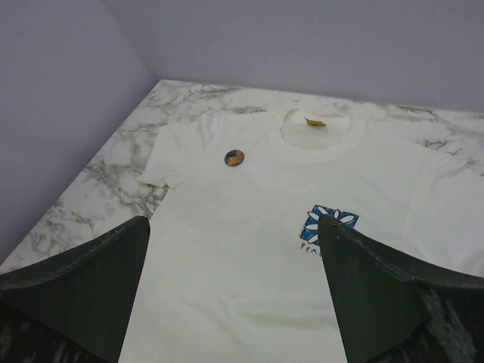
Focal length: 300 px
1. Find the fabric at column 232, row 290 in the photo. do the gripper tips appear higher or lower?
higher
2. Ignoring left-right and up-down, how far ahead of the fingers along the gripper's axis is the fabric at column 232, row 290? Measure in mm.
94 millimetres
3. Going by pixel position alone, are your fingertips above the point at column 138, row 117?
no
